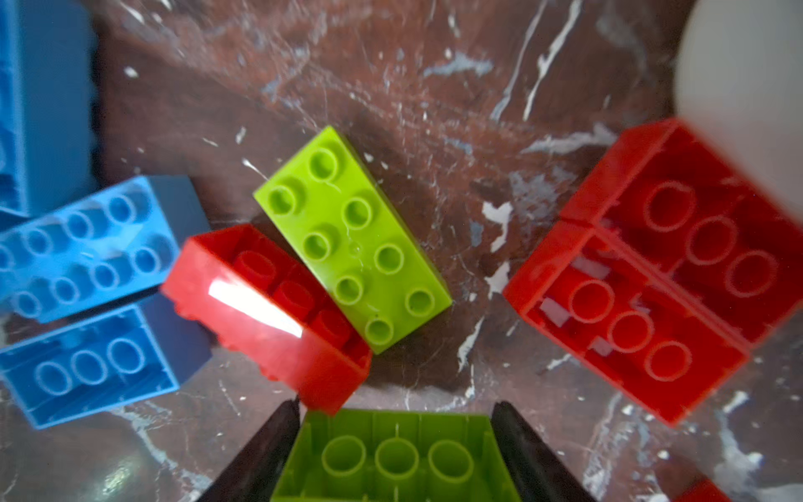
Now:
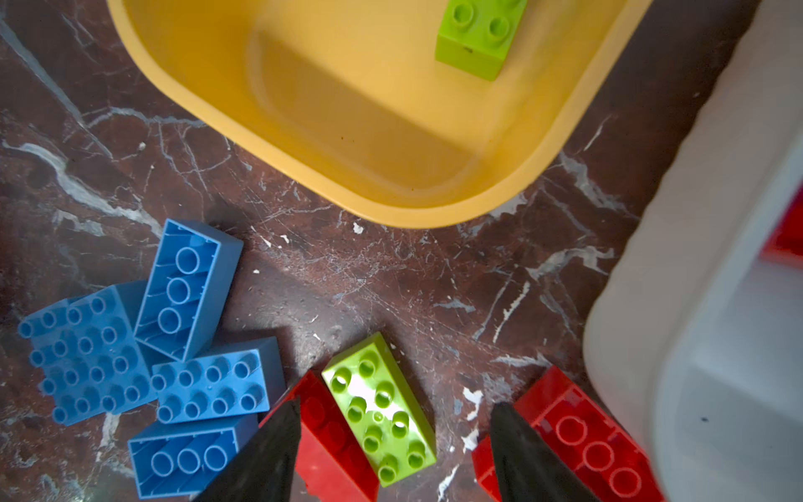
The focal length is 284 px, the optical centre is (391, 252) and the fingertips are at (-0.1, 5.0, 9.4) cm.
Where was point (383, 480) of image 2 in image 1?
[374, 341]
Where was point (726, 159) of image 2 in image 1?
out of view
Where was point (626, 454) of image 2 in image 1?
[756, 229]
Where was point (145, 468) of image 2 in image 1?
[31, 388]
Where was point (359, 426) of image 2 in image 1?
[325, 264]
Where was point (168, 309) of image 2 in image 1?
out of view
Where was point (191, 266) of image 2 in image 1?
out of view
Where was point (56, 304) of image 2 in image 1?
out of view
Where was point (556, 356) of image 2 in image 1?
[624, 123]
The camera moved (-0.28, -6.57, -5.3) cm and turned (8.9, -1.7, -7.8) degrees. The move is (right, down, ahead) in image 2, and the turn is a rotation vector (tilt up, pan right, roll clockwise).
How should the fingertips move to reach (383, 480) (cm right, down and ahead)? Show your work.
In image 1: (374, 341)
Lens distortion: small, but non-square pixels can throw off triangulation
Estimated depth: about 14.1 cm
Right of the camera: about -0.4 cm
Down from the camera: about 10.6 cm
From the fingertips = (right, down, depth) - fingertips = (-0.4, 10.6, 14.1) - (-0.1, 5.0, 9.4) = (-0.3, 5.6, 4.7) cm
Would closing now pinch that exact spot? no
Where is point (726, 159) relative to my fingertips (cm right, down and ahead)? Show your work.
In image 1: out of view, so can't triangulate
Estimated depth: about 9.9 cm
Right of the camera = (x - centre x) * depth / focal length = (726 - 391) * 9.9 / 284 = 11.7 cm
Down from the camera = (y - centre y) * depth / focal length = (159 - 252) * 9.9 / 284 = -3.2 cm
From the fingertips = (right, down, depth) - fingertips = (11.7, -3.2, 9.9) - (-0.1, 5.0, 9.4) = (11.8, -8.2, 0.5) cm
Would closing now pinch that exact spot? no
